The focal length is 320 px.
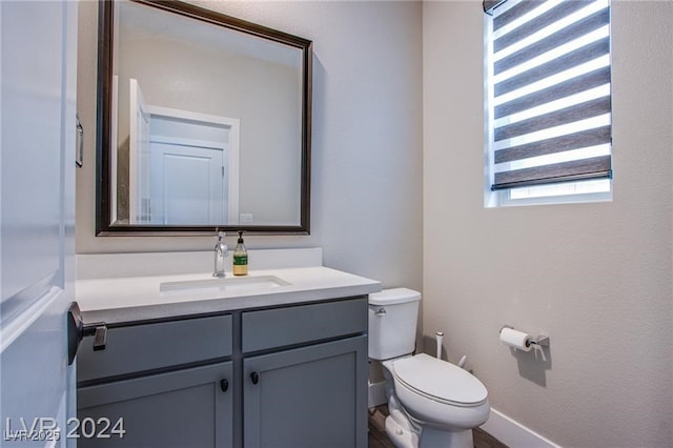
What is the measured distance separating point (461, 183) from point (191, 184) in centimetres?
143

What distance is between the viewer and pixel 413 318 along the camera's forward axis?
5.86 feet

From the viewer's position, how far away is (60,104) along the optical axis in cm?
48

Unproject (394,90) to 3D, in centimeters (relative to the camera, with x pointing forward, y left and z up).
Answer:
(203, -36, 83)

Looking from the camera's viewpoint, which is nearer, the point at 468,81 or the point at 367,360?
the point at 367,360

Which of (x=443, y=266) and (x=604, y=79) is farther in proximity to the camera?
(x=443, y=266)

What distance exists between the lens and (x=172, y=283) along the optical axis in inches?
50.3

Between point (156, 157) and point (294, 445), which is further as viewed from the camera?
point (156, 157)

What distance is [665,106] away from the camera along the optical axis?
1.12 metres

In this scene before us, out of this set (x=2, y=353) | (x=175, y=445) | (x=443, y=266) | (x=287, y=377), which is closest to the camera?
(x=2, y=353)

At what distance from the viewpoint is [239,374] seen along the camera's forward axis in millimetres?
1039

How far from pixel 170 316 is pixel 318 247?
91 centimetres

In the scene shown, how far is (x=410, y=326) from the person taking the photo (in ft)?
5.81

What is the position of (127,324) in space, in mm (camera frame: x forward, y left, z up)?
(899, 579, -279)

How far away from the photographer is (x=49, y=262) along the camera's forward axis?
0.43m

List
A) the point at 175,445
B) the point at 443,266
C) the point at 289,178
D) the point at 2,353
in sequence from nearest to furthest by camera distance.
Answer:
1. the point at 2,353
2. the point at 175,445
3. the point at 289,178
4. the point at 443,266

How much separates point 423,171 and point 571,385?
1.35 m

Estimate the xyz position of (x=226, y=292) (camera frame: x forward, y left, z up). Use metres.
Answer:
(1.09, 0.37, -0.23)

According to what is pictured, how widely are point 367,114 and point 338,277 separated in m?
1.04

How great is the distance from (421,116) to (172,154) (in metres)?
1.51

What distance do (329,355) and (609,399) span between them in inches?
43.4

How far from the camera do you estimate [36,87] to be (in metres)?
0.37

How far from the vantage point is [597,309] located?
4.22ft
